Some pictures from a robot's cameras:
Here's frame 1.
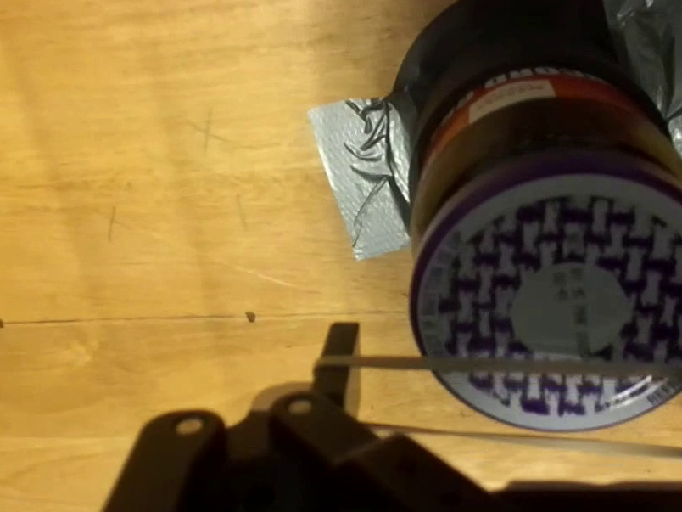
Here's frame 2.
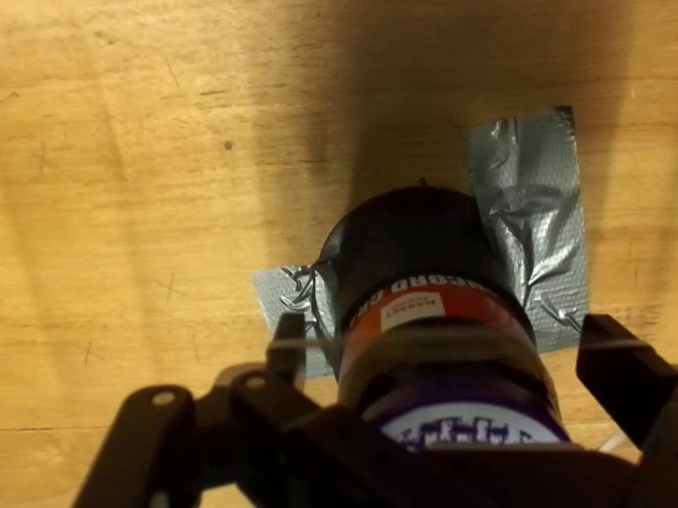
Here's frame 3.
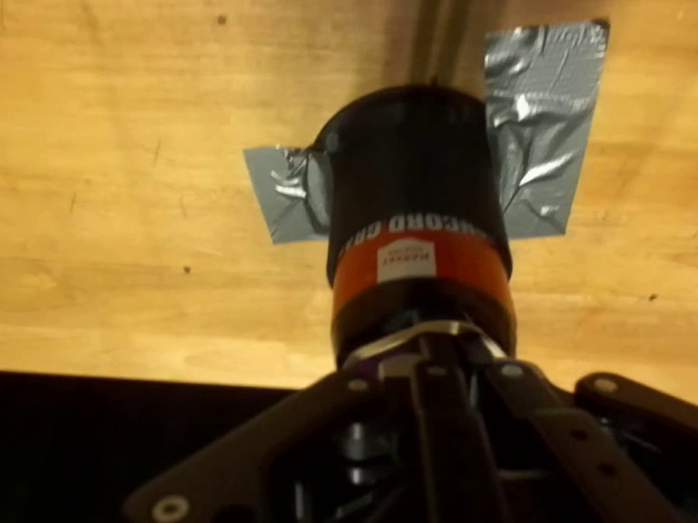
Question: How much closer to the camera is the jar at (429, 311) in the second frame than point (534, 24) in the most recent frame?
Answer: 6.1cm

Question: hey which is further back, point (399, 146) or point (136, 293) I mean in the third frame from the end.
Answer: Point (136, 293)

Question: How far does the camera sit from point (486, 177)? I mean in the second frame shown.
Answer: 23.6cm

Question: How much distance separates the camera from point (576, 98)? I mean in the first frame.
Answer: 13.9cm

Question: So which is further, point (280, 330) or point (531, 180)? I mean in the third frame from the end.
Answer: Point (280, 330)

